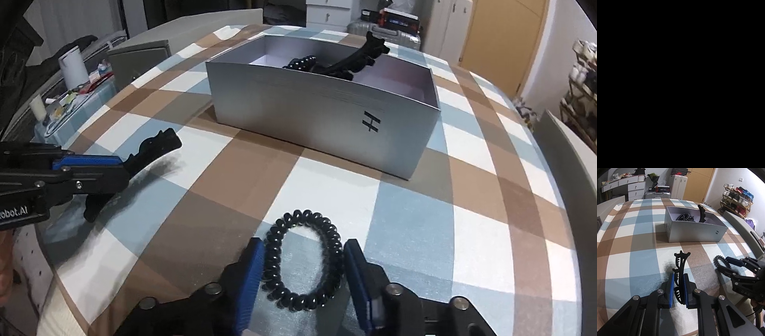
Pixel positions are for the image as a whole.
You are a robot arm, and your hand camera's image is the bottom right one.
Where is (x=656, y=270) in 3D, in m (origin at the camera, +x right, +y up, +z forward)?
(-0.049, -0.035, 0.148)

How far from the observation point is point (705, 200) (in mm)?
2091

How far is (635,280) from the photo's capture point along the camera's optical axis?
12.4 centimetres

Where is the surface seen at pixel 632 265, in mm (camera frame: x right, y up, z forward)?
(-101, -27, 141)

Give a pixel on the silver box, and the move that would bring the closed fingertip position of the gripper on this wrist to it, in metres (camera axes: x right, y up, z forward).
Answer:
(695,232), offset (0.040, 0.091, 0.069)

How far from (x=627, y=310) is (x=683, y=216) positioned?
9.56 inches

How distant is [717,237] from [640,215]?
304 millimetres

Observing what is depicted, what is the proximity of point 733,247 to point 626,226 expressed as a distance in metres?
0.400

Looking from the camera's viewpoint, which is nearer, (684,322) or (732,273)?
(684,322)

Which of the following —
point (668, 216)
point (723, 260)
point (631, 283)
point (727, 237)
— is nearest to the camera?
point (631, 283)

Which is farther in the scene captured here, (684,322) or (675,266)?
(675,266)

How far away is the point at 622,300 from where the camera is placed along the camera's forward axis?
9.2 centimetres

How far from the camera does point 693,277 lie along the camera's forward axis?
15.6 cm

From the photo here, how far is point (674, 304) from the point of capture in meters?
0.115

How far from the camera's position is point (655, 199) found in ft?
1.433

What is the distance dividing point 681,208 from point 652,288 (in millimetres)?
230

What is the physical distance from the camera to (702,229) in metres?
0.194

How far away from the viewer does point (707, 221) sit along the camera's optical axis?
0.953ft
